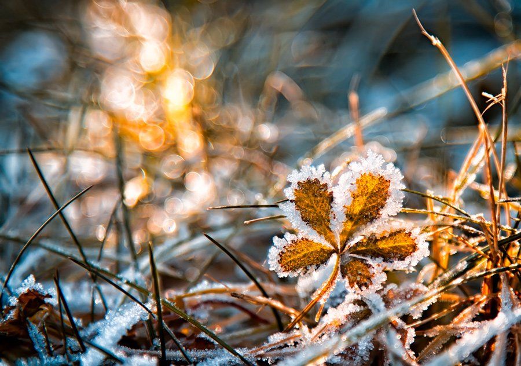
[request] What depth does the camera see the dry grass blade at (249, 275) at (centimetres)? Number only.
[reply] 17.3
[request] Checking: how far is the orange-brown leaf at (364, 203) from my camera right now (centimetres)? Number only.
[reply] 15.2
